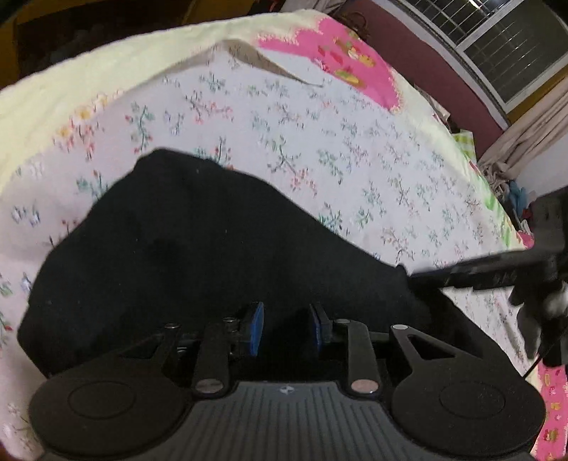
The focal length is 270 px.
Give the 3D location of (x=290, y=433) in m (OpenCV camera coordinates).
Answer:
(0.001, 0.038, 0.045)

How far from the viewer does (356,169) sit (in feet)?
1.057

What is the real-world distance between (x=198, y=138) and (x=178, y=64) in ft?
0.313

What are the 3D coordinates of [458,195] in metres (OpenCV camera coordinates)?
(0.405, -0.117, 0.514)

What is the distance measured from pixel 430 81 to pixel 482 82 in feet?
1.678

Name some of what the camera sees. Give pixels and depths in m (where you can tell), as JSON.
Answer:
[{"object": "floral bedsheet", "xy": [320, 135], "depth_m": 0.313}, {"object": "barred window", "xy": [497, 43]}, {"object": "black pants", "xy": [199, 241]}]

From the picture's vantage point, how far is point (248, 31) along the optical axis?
1.219ft

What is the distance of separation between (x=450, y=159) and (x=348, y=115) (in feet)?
1.169

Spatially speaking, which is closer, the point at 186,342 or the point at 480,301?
the point at 186,342

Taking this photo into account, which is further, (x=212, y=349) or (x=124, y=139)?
(x=124, y=139)

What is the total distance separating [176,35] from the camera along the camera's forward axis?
26.2 centimetres

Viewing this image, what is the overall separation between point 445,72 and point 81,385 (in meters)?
2.198

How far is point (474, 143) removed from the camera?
1.562m

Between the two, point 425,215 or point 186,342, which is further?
point 425,215

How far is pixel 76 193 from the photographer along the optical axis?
0.135m

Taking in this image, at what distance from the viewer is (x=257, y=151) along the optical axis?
0.830ft

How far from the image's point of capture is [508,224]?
722mm

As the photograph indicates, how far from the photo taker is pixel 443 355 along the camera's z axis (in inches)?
2.80
